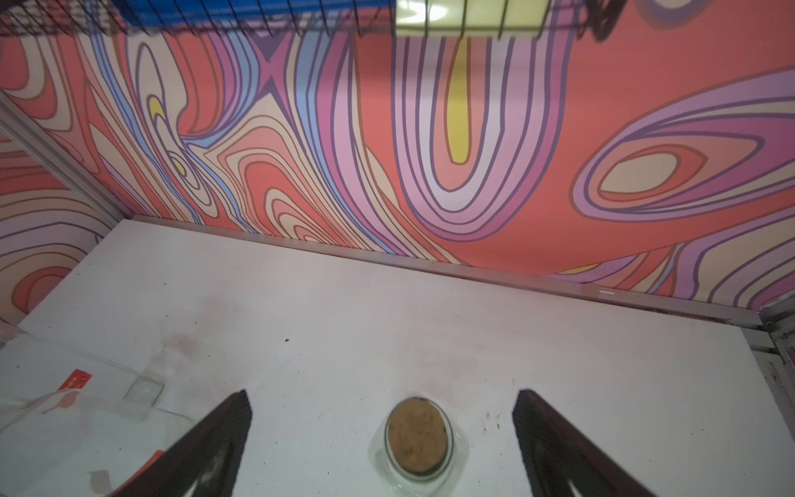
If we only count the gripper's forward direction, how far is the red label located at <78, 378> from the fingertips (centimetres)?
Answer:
About 14.8 centimetres
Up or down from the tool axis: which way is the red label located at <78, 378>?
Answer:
Down
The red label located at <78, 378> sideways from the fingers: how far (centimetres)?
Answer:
Left 33.6 centimetres
